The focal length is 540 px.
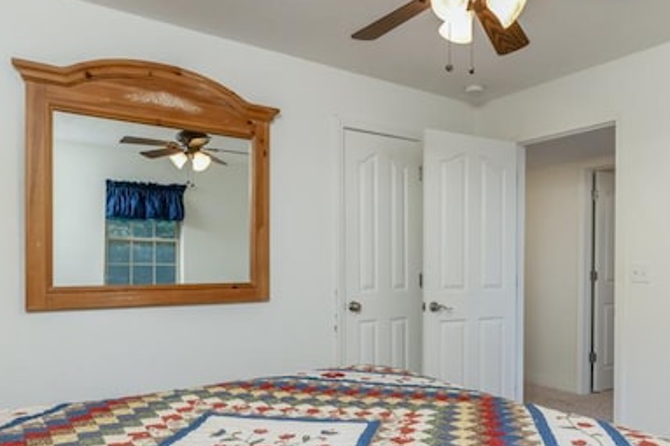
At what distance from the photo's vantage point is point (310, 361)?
3158 mm

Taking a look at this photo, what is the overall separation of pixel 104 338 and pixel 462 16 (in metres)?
2.11

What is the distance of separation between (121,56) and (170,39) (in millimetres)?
260

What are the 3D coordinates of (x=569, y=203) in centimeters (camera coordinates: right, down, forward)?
(211, -17, 471)

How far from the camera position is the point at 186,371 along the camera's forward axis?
9.25ft

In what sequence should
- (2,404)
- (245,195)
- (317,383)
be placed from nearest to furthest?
(317,383), (2,404), (245,195)

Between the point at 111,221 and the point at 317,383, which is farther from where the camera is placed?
the point at 111,221

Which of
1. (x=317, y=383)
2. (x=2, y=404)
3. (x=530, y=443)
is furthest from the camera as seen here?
(x=2, y=404)

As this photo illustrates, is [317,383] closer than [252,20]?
Yes

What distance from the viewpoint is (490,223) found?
11.7ft

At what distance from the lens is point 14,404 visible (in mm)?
2458

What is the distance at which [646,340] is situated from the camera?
9.14 feet

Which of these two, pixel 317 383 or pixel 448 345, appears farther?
pixel 448 345

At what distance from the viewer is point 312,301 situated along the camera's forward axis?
320cm

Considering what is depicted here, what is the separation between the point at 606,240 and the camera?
15.5ft

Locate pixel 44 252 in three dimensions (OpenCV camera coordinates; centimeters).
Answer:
(-125, 14, 252)

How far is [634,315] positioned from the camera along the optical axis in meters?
2.85

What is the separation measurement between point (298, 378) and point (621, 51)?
2459 millimetres

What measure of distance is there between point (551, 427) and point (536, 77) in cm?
256

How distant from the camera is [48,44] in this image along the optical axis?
2.63 m

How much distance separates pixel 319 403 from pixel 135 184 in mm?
1516

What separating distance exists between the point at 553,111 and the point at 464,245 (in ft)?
3.38

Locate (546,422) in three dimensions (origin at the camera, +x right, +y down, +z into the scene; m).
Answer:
(0.60, 0.57, 1.45)
